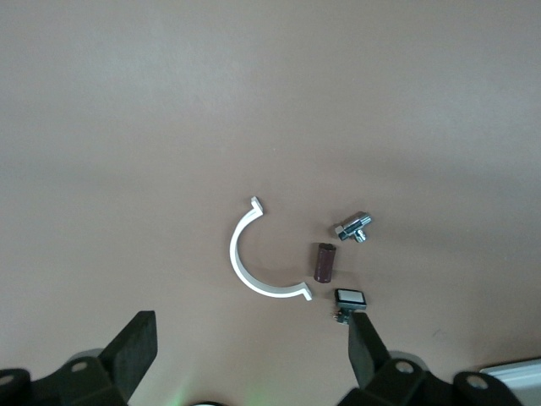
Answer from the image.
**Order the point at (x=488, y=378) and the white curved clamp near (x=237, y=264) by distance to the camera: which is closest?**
point at (x=488, y=378)

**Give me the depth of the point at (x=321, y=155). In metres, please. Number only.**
0.515

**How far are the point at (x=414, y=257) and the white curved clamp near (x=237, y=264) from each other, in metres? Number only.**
0.300

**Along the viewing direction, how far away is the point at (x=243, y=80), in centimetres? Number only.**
49.0

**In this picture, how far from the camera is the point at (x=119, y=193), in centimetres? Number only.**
54.9

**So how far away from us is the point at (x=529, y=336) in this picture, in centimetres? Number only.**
58.3

